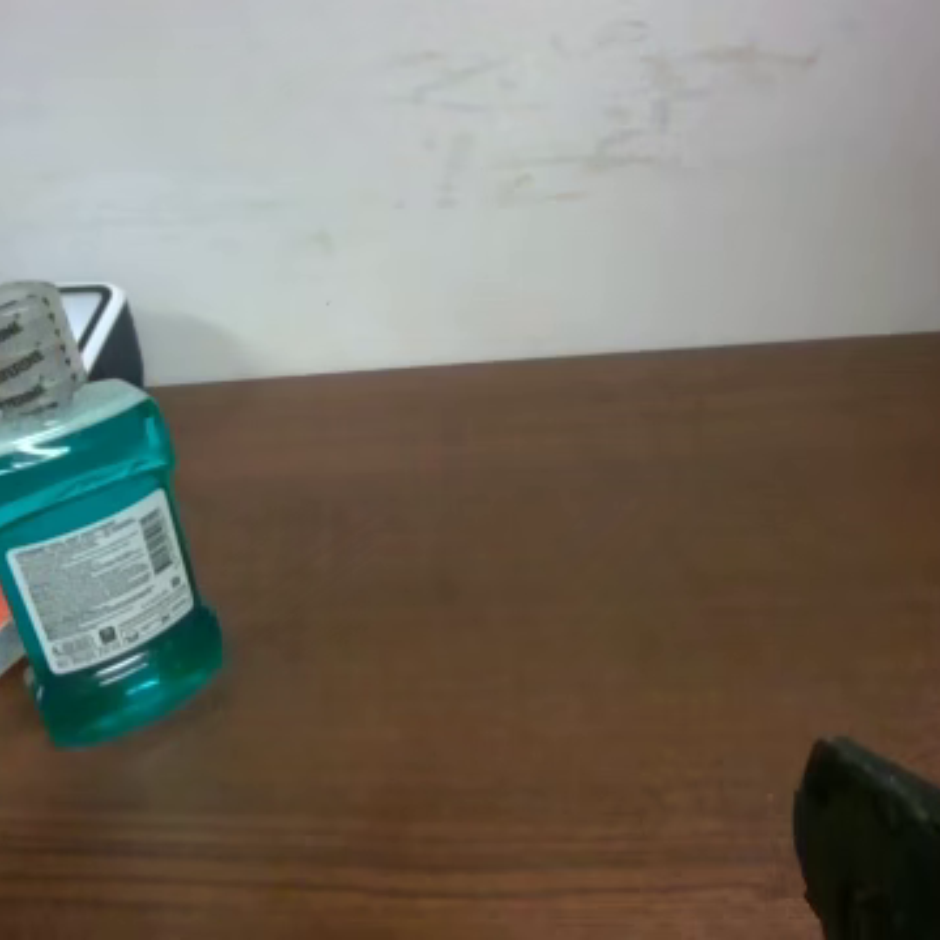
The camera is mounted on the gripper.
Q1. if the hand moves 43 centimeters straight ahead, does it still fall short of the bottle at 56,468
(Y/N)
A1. N

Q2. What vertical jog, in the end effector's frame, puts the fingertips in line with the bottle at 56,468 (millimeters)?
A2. down: 45 millimeters

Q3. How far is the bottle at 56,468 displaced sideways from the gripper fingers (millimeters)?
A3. left: 109 millimeters

